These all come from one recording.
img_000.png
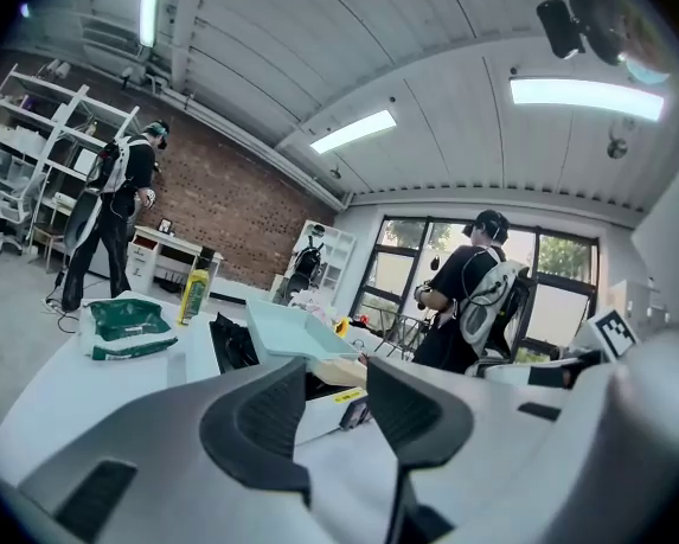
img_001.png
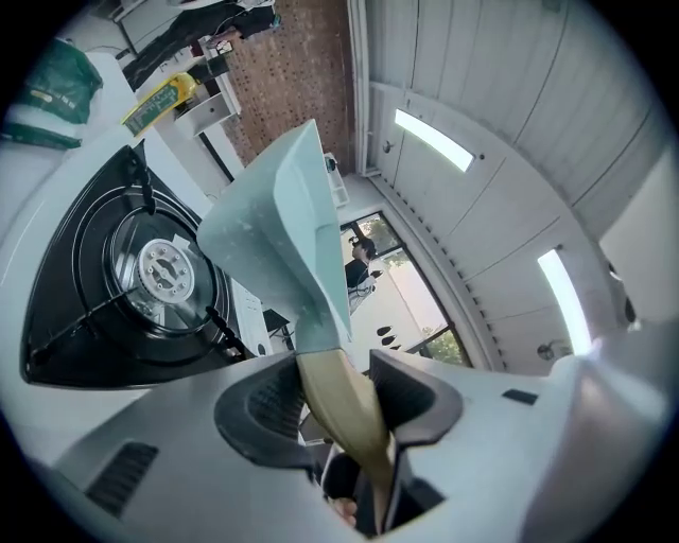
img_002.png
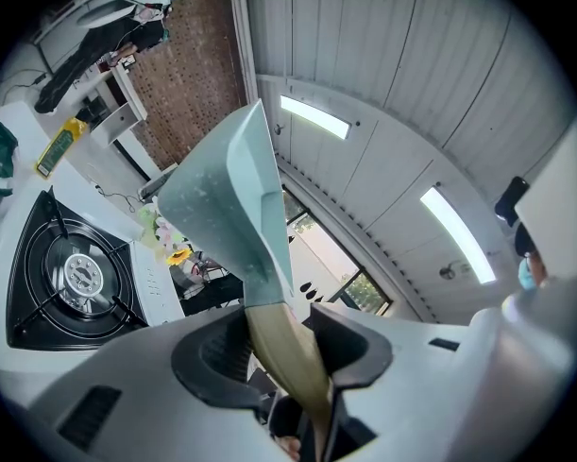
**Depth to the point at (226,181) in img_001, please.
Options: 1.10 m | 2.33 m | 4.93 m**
2.33 m

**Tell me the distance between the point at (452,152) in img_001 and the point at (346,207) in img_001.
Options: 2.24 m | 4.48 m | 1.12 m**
2.24 m

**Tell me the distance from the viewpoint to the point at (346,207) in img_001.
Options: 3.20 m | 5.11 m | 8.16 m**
3.20 m

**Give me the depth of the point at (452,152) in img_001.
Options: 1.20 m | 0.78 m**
1.20 m

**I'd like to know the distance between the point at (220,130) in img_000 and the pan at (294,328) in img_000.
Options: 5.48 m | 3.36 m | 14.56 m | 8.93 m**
3.36 m

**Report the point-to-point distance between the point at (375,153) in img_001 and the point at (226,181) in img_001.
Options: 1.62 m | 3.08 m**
3.08 m

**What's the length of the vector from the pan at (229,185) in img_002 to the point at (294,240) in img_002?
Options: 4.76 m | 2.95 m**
2.95 m

